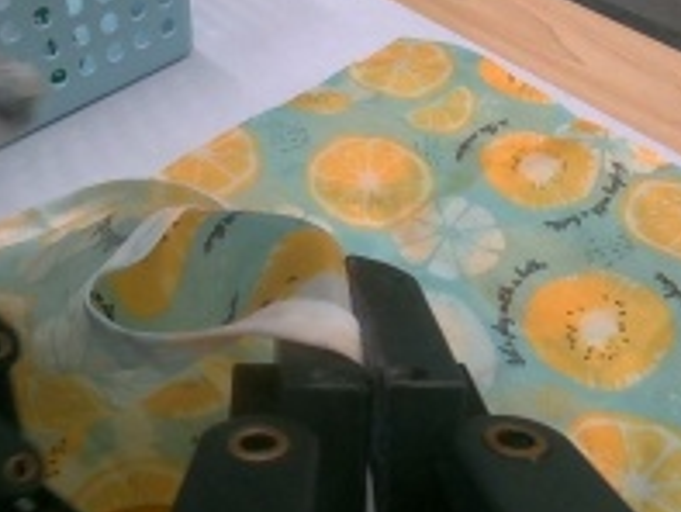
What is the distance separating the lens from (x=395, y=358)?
0.280 ft

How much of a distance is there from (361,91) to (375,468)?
282mm

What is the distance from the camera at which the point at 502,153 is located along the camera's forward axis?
326mm

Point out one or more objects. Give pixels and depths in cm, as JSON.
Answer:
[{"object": "soft printed bag", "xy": [579, 281], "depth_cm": 28.0}]

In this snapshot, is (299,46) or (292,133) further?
(299,46)

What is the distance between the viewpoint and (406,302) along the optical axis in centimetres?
10.4

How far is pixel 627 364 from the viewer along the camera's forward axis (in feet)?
0.85

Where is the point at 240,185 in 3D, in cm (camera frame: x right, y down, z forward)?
(-4.2, -2.9, 30.7)

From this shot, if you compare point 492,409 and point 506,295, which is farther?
point 506,295

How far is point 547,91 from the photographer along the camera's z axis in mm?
358

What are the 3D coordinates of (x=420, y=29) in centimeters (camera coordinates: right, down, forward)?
(4.0, -11.7, 39.8)

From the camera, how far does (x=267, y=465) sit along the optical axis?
0.222ft

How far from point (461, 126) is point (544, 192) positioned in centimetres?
5.0

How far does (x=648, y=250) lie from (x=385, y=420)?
233 millimetres

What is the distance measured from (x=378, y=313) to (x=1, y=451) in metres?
0.06

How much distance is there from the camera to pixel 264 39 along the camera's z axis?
0.39m

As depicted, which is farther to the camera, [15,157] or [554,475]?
[15,157]

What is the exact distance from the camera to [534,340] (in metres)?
0.27
